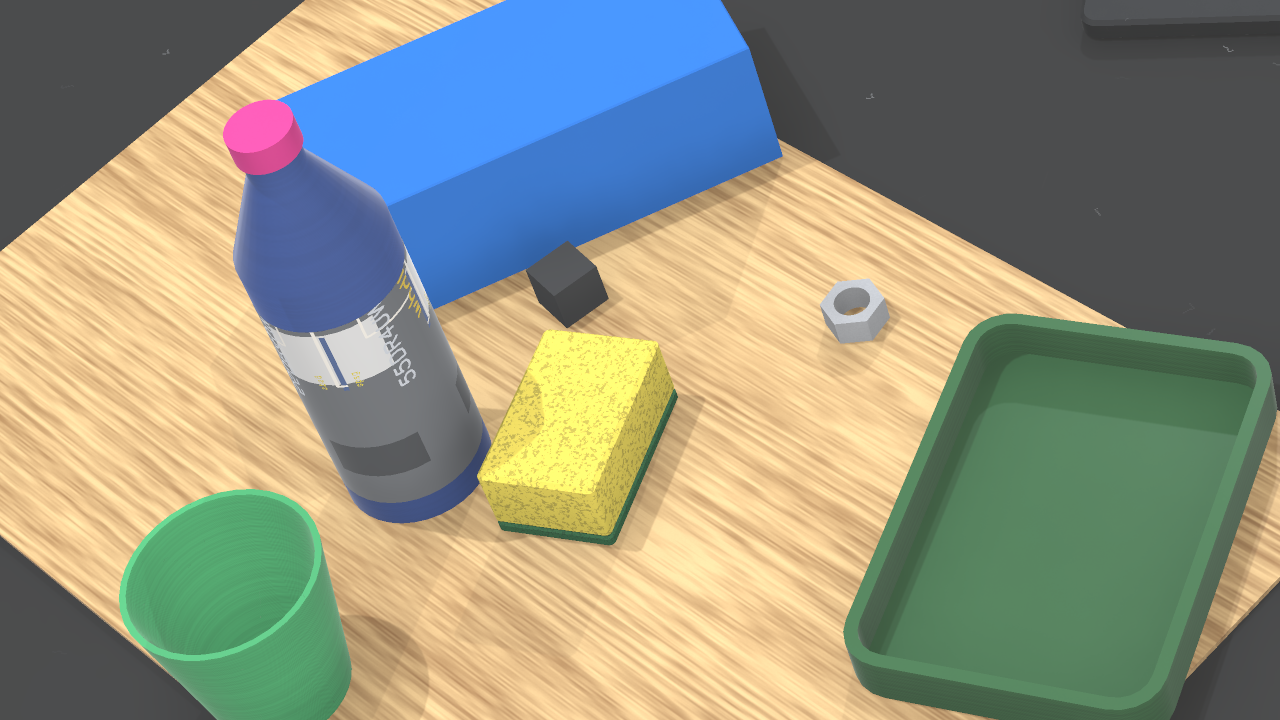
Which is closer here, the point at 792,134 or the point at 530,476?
the point at 530,476

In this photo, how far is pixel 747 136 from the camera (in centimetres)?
153.1

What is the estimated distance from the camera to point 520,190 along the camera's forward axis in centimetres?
150.7

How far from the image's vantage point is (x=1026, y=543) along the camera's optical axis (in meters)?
1.357

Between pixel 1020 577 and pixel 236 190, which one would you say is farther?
pixel 236 190

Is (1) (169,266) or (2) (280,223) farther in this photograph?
(1) (169,266)

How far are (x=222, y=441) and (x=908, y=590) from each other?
352 mm

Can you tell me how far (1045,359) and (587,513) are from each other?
0.212m

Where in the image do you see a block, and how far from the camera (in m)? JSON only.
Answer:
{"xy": [567, 284], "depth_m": 1.496}

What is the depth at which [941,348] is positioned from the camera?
1.444 metres

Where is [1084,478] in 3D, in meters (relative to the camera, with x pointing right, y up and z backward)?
(0.188, -0.050, -1.372)

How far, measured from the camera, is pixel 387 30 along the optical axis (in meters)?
1.682

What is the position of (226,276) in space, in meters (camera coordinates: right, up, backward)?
(-0.203, 0.041, -1.591)

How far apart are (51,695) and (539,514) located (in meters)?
0.235

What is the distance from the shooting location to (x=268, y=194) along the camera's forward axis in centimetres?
132.8

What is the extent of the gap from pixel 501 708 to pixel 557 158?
27.3 centimetres

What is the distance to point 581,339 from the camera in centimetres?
144.8

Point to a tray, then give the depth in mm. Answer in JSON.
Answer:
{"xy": [1063, 523], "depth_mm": 1359}

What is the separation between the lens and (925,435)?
4.539 ft
